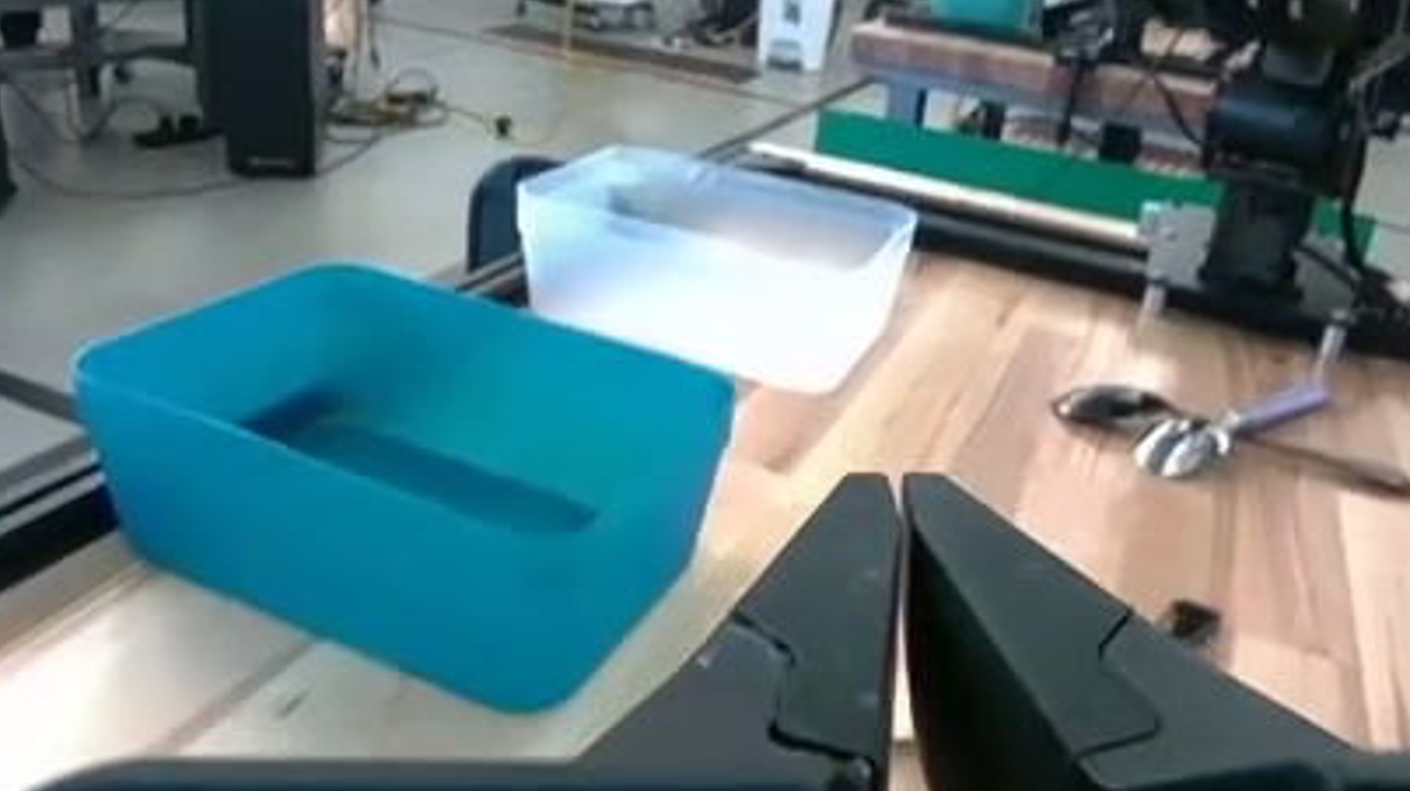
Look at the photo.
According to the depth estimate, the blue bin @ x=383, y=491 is 31.1 centimetres from the camera.
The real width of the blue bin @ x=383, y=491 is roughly 20.2 centimetres.
